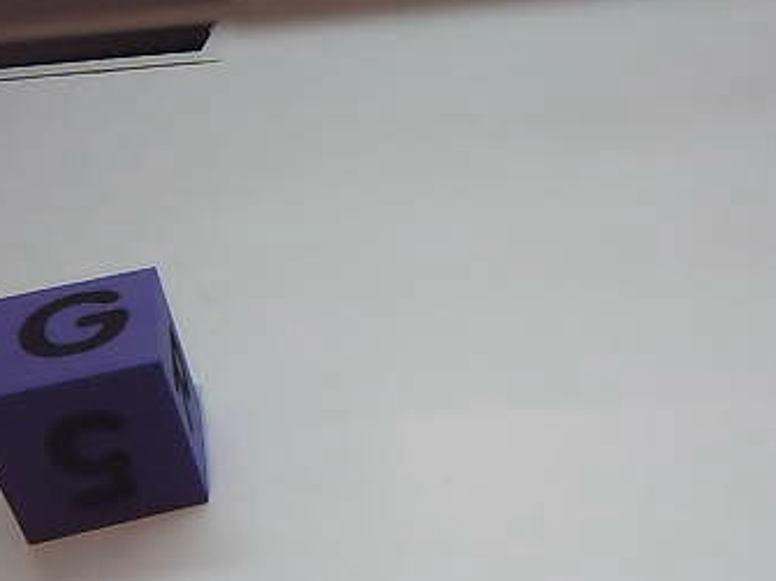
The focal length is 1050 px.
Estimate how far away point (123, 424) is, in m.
0.28
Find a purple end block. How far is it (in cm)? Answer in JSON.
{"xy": [79, 403], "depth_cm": 27.1}
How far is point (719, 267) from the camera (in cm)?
37.0
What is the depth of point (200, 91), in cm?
55.2
